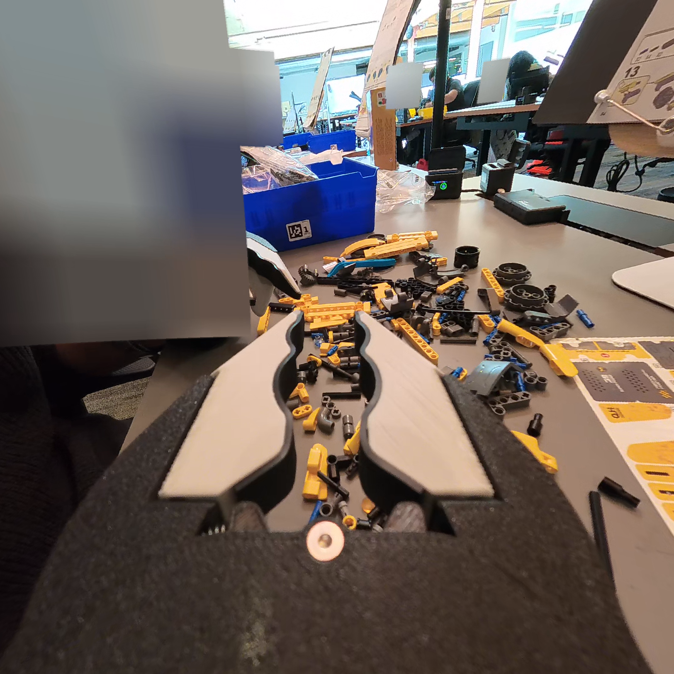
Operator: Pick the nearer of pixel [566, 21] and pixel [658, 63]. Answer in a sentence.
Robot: Pixel [658, 63] is closest.
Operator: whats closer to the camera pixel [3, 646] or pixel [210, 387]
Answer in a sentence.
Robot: I'd say pixel [210, 387].
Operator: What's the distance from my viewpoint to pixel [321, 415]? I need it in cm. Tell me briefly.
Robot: Roughly 22.8 cm.
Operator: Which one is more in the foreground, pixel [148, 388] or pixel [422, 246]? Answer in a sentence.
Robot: Pixel [148, 388] is closer.
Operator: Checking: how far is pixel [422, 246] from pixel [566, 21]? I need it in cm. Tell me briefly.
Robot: Estimated: 677.7 cm.
